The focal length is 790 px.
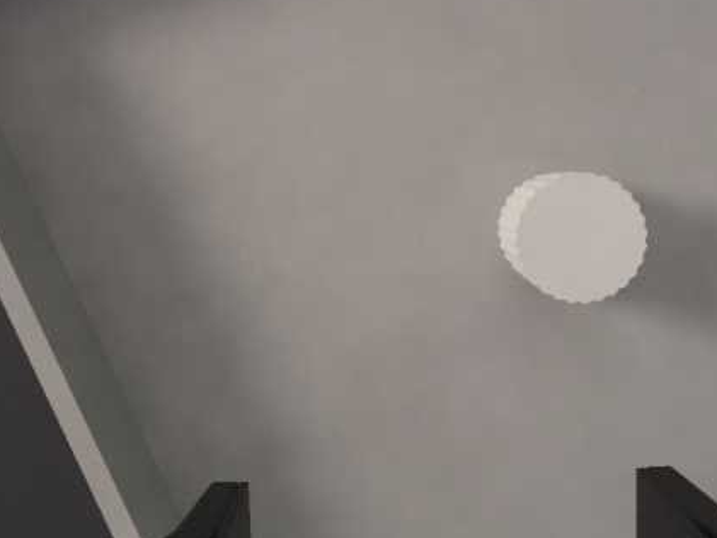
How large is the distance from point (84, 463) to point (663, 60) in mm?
172

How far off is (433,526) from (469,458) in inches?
0.81

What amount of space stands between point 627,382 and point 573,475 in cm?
2.9

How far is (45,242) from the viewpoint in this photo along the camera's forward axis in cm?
20.5

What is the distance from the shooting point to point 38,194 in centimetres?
20.8

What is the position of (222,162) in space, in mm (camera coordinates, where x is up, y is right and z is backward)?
(28, -35, -205)

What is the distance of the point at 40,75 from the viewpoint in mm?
205

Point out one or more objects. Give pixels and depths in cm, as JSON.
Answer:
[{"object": "tray", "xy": [353, 126], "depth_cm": 20.2}, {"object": "cap", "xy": [573, 235], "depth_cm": 17.3}]

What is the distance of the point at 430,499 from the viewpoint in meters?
0.213

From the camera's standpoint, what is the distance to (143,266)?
0.686 feet

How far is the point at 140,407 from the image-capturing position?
21.3 centimetres

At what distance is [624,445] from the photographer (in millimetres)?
208

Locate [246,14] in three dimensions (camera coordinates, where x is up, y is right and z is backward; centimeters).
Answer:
(6.5, -2.9, -20.0)

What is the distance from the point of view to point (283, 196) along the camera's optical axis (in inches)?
8.08
